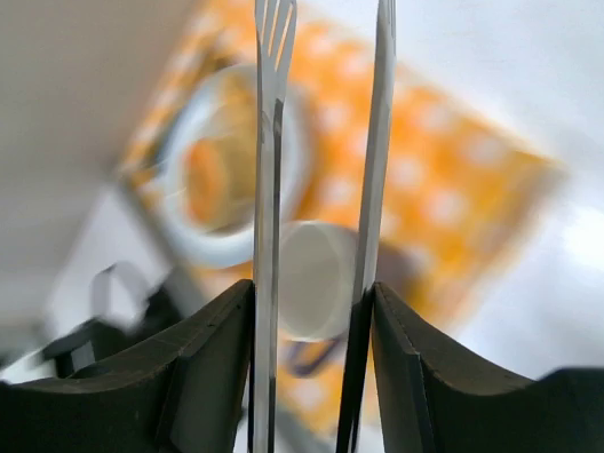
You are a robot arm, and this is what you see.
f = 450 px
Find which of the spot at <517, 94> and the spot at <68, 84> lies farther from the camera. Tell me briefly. Probably the spot at <68, 84>.
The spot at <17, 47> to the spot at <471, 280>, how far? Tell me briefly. I get 50.4 centimetres.
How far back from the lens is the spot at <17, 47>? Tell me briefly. Close to 48.4 centimetres.
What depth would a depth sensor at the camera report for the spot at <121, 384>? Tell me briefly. I'd say 6.5 centimetres.
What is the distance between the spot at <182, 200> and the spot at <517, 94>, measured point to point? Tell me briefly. Looks like 34.6 centimetres.
